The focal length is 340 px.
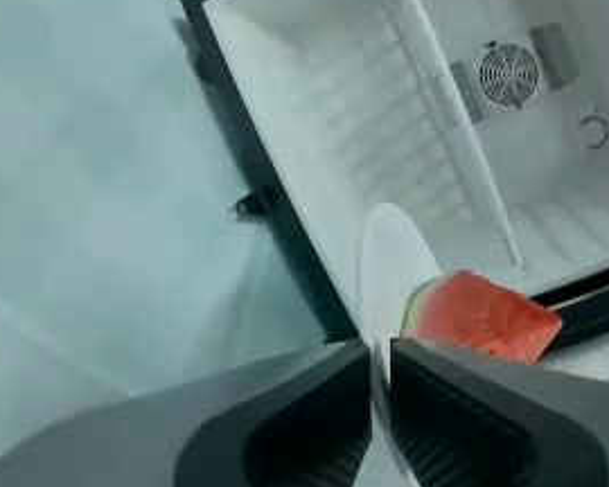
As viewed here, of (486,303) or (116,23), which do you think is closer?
(486,303)

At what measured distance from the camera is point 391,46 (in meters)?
0.401

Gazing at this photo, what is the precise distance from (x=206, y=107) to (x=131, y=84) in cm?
8.4

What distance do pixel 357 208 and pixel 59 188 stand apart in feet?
1.084

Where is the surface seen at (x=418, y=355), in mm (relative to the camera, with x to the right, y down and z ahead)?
(33, 34, 98)

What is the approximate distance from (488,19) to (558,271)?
33.3 centimetres

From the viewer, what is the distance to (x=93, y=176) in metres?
0.213

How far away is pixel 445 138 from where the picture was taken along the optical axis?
1.409ft

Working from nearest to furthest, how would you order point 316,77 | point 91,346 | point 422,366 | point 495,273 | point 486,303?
point 422,366
point 486,303
point 91,346
point 495,273
point 316,77

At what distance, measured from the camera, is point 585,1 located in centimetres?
26.8

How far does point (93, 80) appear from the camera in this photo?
22.1cm

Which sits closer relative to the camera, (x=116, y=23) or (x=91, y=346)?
(x=91, y=346)

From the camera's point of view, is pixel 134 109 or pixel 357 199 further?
pixel 357 199

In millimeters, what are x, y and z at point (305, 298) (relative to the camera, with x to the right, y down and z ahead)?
(0, 61, 383)

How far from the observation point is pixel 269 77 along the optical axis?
334 mm

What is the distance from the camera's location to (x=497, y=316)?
5.41 inches

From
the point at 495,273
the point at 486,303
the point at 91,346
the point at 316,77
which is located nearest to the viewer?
the point at 486,303

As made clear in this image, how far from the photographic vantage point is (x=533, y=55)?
33.6 centimetres

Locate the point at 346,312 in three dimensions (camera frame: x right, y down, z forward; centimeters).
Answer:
(4.1, 7.2, 35.4)

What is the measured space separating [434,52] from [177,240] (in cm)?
26.3

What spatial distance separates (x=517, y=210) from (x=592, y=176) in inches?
4.53

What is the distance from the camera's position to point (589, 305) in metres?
0.235

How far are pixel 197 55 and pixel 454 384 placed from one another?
0.369 m
